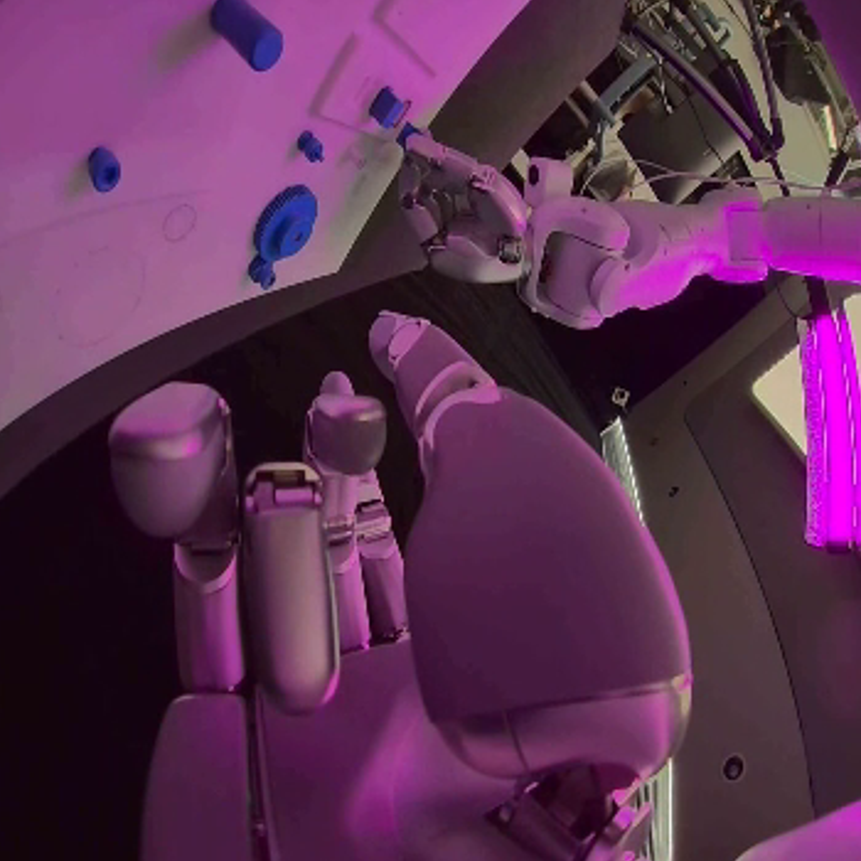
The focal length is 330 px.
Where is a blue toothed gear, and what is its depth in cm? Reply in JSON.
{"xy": [284, 227], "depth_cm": 23.0}
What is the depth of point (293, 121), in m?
0.17
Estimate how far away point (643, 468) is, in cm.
200.7
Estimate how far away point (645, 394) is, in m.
2.49
